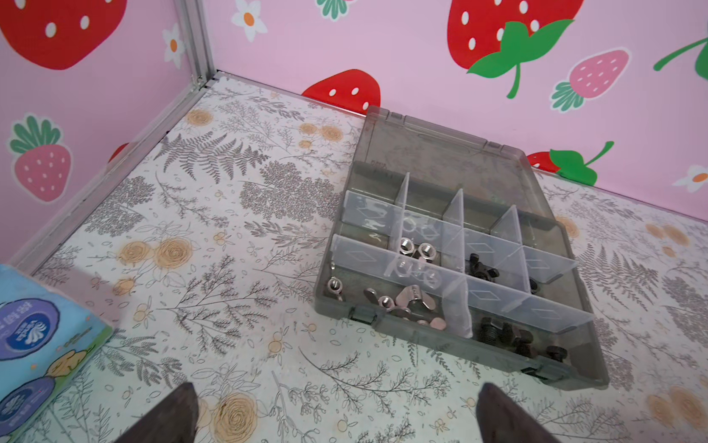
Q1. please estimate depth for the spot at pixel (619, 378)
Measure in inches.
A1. 13.4 in, roughly.

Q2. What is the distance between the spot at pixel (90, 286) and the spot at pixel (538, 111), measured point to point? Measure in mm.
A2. roughly 680 mm

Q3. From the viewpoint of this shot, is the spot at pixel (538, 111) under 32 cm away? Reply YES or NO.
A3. NO

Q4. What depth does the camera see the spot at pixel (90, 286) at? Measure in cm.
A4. About 27.9 cm.

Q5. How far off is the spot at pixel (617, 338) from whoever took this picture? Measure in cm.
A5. It's about 37.2 cm away.

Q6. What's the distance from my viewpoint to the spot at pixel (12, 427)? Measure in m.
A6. Estimated at 0.188 m.

